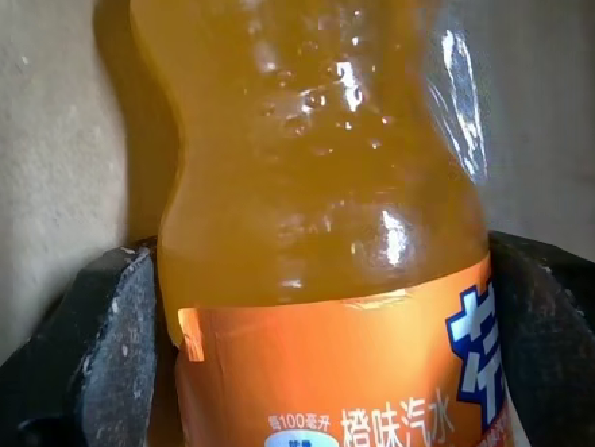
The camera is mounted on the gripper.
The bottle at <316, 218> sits 3 in from the camera.
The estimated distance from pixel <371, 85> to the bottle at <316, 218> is 1 in.
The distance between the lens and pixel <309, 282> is 3 in.
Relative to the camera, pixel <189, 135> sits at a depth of 3 in.
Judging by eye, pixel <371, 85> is 3 in from the camera.
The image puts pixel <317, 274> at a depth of 3 in.
